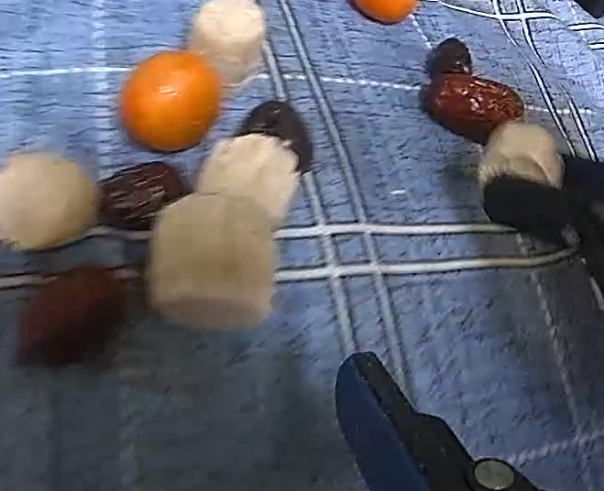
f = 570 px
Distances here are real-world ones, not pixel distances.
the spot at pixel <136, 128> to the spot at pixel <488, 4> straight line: 241mm.
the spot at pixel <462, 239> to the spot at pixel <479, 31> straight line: 141mm.
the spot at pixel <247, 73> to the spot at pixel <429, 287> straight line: 99mm.
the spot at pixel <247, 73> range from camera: 198mm.
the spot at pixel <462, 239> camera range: 208mm.
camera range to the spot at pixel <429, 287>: 192mm.
